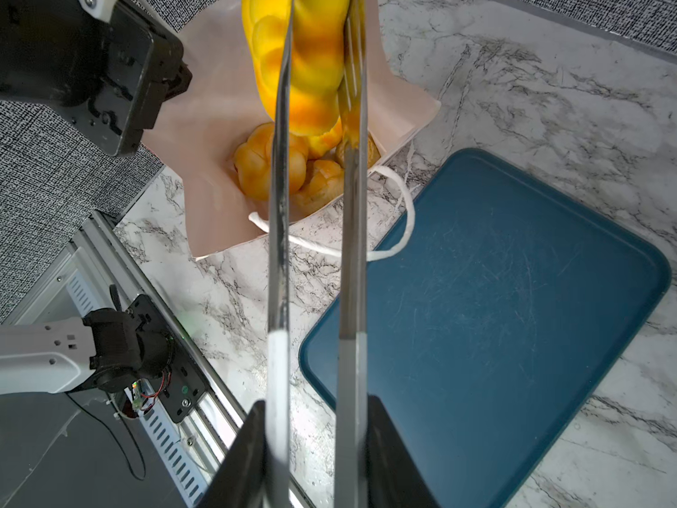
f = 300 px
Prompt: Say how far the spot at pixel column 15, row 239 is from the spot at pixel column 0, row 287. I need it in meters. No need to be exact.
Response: approximately 0.10 meters

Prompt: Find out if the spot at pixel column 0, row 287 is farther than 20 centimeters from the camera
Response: yep

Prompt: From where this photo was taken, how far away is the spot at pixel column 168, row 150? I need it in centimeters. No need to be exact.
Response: approximately 24 centimeters

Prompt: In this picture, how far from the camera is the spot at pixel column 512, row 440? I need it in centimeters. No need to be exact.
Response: approximately 36 centimeters

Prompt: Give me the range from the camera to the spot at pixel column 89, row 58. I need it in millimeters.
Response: approximately 130 millimeters

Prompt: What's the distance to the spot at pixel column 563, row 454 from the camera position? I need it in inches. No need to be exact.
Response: approximately 14 inches

